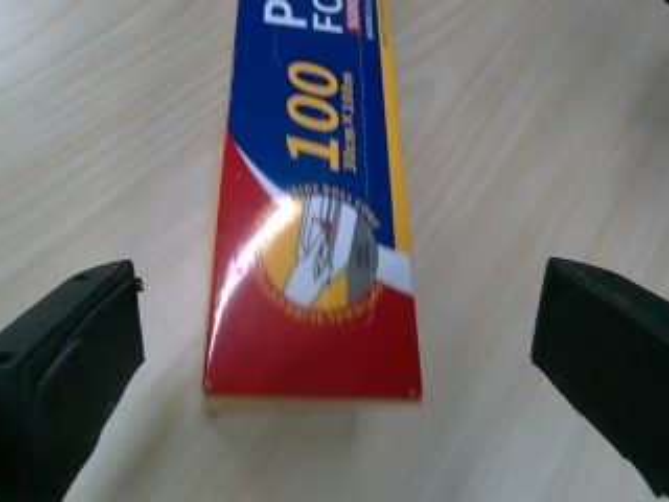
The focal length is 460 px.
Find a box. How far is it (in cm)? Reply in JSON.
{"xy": [312, 337], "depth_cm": 13.1}
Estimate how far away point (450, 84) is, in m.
0.22
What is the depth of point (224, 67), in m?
0.20
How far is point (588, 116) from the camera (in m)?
0.23
